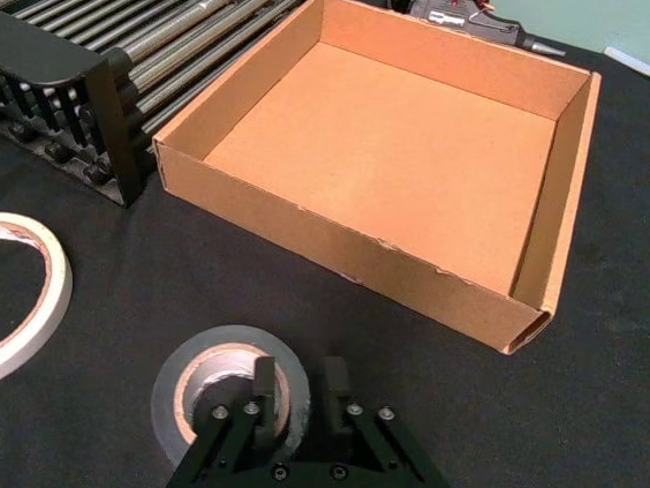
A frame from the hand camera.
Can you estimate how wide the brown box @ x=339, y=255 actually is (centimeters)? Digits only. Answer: 20.4
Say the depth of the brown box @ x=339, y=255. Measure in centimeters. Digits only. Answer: 22.2
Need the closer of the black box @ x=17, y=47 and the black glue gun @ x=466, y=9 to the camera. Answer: black box
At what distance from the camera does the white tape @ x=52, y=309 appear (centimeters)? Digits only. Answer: 20.4
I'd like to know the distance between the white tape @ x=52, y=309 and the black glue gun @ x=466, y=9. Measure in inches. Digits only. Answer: 14.0
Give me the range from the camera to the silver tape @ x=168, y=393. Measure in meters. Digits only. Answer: 0.179
